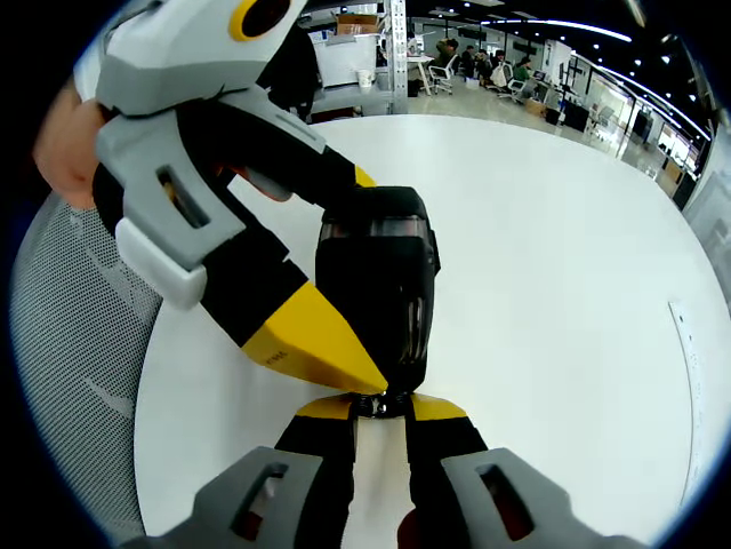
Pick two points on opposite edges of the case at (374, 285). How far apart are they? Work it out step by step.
Physical size ~ 4.1 cm
Edge pixels: (316, 277), (433, 294)
Size in pixels = sqrt((433 - 316)**2 + (294 - 277)**2) = 118 px
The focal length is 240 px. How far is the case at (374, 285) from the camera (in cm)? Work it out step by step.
Distance from the camera = focal length * physical size / size in pixels = 240 * 4.1 / 118 = 8.3 cm
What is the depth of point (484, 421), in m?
0.11
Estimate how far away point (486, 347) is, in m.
0.14
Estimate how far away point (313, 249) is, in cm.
19.5
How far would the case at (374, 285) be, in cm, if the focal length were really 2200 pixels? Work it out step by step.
Distance from the camera = focal length * physical size / size in pixels = 2200 * 4.1 / 118 = 76.4 cm
